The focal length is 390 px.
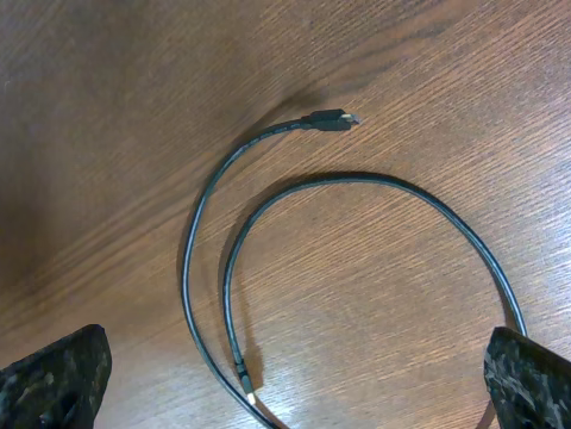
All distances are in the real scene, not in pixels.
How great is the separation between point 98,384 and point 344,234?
19.2cm

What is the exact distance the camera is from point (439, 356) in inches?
10.35

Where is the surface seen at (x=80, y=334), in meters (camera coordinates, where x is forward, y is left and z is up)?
(0.086, 0.045, -0.026)

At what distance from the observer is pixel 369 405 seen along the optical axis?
0.291m

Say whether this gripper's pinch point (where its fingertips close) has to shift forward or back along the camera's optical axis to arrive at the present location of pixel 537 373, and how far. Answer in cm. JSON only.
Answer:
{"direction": "back", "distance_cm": 2.0}

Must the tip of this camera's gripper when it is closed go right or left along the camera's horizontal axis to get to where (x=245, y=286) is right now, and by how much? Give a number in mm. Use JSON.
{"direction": "left", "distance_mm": 33}

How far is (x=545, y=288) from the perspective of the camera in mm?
230

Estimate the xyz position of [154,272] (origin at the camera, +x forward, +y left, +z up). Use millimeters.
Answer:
(323, 109, -48)

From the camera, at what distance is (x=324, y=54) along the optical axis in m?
0.236

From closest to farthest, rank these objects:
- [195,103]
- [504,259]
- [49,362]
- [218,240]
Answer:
[49,362] < [504,259] < [195,103] < [218,240]

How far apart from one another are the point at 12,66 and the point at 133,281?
20.0cm

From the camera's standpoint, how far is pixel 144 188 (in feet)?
0.999

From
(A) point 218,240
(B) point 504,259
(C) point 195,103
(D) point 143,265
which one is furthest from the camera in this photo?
(D) point 143,265

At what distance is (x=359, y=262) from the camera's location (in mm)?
264

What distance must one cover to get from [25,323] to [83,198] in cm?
16.6

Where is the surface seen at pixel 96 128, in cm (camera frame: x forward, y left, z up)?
(30.5, 14.7, 6.7)

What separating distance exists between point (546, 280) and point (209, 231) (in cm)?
22.8

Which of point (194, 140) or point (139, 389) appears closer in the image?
point (194, 140)

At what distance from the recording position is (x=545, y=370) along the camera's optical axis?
2.84 inches

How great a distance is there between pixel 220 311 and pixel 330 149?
0.157m

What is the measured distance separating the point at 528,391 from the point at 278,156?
207mm

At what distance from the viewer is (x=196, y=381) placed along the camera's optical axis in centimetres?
34.0

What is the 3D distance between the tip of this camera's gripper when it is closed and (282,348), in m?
0.219

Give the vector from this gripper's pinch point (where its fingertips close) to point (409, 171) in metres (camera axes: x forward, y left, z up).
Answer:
(0.143, -0.075, 0.061)

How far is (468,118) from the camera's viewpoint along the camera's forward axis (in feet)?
0.722

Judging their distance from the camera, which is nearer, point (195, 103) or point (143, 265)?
point (195, 103)
